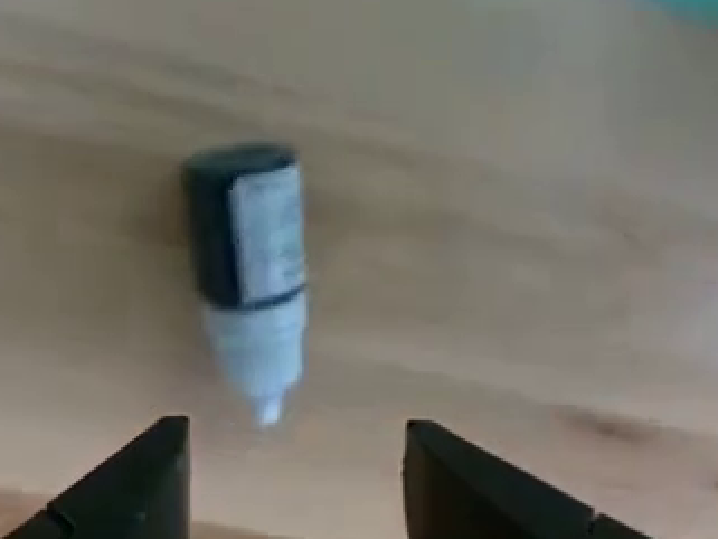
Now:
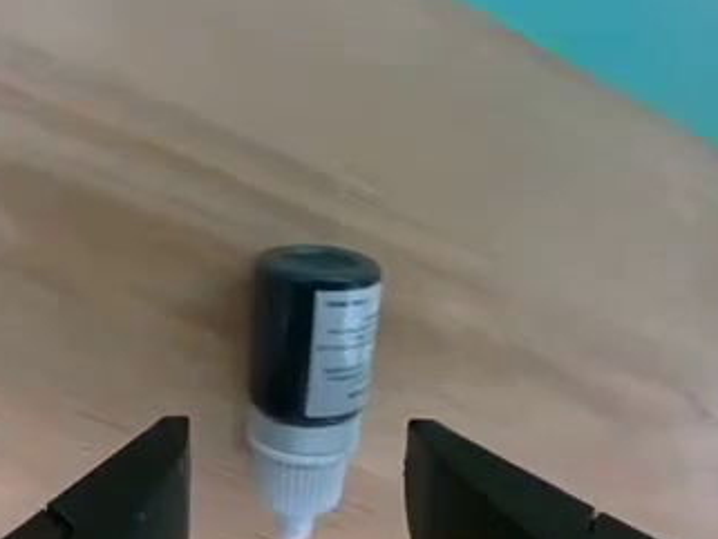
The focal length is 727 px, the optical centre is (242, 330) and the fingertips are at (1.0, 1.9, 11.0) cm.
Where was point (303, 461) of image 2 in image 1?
[256, 344]
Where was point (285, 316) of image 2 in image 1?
[210, 209]
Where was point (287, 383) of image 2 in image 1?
[228, 275]
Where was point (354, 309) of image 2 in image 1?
[277, 193]
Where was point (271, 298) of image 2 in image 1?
[200, 198]
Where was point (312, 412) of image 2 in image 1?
[255, 296]
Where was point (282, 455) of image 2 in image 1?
[236, 342]
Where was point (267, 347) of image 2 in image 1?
[205, 245]
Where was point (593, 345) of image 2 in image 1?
[501, 195]
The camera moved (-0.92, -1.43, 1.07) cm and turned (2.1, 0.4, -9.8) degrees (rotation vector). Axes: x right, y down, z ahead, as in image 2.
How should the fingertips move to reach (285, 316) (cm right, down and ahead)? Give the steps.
Same point in image 1: (210, 209)
Lens distortion: small
Corrected for the turn = (210, 209) rotated by (-2.1, -0.4, 9.8) degrees = (224, 232)
Disparity in y = 232 - 316 = -84 px
Pixels from centre = 232 - 330 = -98 px
Depth = (focal length * move down - pixels from centre * move ahead) / disparity = (727 * (-1.43) - (-98) * 1.07) / (-84) = (-1039.61 - (-104.86)) / (-84) = -934.75 / (-84) = 11.1 cm
Right of the camera = (x - centre x) * depth / focal length = (285 - 242) * 11.1 / 727 = 0.7 cm
Down from the camera = (y - centre y) * depth / focal length = (316 - 330) * 11.1 / 727 = -0.2 cm
Offset = (right, down, depth) - fingertips = (0.7, -0.2, 11.1) - (1.0, 1.9, 11.0) = (-0.3, -2.1, 0.1) cm
Between the fingers? no
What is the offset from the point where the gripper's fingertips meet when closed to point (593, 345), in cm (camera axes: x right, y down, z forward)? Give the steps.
Same point in image 1: (501, 195)
Lens distortion: small
Corrected for the turn = (501, 195) rotated by (-2.1, -0.4, 9.8) degrees = (511, 268)
Disparity in x = 511 - 593 = -82 px
Pixels from centre = 511 - 242 = 269 px
Depth = (focal length * move right - pixels from centre * move ahead) / disparity = (727 * (-0.92) - 269 * 1.07) / (-82) = (-668.84 - 287.83) / (-82) = -956.67 / (-82) = 11.7 cm
Right of the camera = (x - centre x) * depth / focal length = (593 - 242) * 11.7 / 727 = 5.6 cm
Down from the camera = (y - centre y) * depth / focal length = (345 - 330) * 11.7 / 727 = 0.2 cm
Offset = (right, down, depth) - fingertips = (5.6, 0.2, 11.7) - (1.0, 1.9, 11.0) = (4.6, -1.7, 0.7) cm
Between the fingers? maybe
